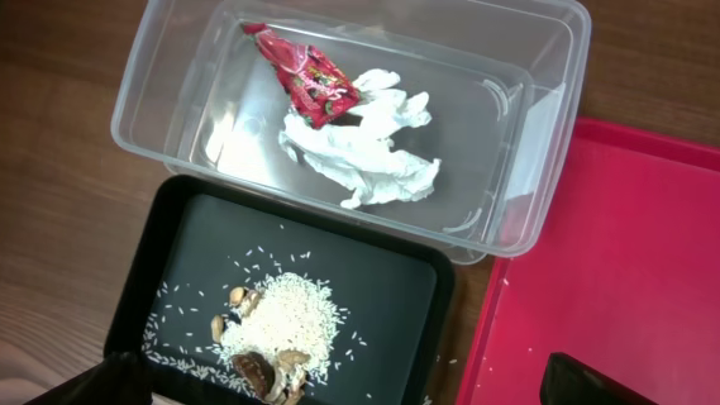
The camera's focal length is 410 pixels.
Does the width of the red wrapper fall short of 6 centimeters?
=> yes
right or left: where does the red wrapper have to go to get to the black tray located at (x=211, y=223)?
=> left
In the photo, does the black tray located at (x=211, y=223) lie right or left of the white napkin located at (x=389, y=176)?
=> left
